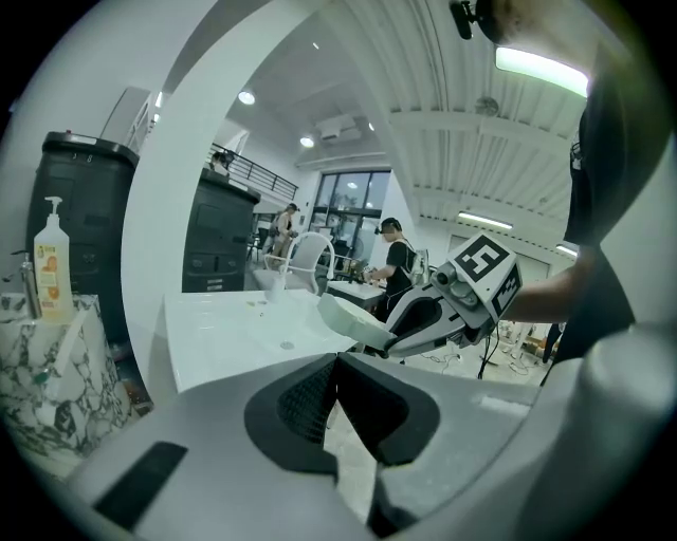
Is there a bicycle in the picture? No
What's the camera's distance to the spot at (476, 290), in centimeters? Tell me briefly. It's 14 cm away.
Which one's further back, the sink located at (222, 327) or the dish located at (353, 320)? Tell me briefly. The sink.
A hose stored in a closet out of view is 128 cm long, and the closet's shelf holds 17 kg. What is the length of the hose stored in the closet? The hose is 128 cm long.
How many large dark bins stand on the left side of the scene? Two bins
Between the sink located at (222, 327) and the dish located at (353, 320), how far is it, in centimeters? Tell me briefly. I'd say 47 cm.
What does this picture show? A fisheye view of a bright workshop-like room where a gripper with a black-and-white marker holds a pale object by a white sink, with people working in the background.
